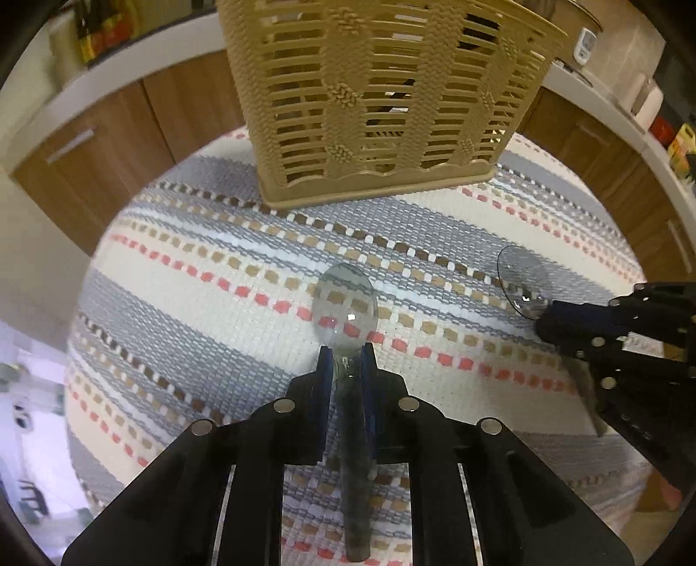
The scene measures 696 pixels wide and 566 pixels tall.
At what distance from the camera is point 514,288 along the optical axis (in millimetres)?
151

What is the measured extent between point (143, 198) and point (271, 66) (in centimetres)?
16.9

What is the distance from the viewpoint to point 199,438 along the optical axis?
0.06m

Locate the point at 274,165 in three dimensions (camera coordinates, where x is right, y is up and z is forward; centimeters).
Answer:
(-4.0, 6.8, 13.3)

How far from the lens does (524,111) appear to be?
0.403ft

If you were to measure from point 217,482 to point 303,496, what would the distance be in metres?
0.07

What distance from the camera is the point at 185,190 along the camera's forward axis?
0.559 ft

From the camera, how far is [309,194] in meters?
0.16

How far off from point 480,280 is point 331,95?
133 mm

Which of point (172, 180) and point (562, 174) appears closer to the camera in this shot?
point (172, 180)

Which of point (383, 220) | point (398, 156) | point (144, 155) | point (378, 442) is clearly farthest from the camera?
point (144, 155)

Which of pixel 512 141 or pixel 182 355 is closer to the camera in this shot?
pixel 182 355

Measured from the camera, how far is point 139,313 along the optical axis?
13.3 cm

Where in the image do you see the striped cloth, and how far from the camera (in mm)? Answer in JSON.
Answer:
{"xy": [182, 305], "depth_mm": 137}

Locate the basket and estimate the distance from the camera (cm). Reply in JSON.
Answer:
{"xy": [383, 99], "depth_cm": 10.5}

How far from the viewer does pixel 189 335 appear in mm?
131

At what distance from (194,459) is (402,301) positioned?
123 millimetres

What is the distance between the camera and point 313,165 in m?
0.14

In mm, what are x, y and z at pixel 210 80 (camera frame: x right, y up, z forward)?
(-171, 258, 225)
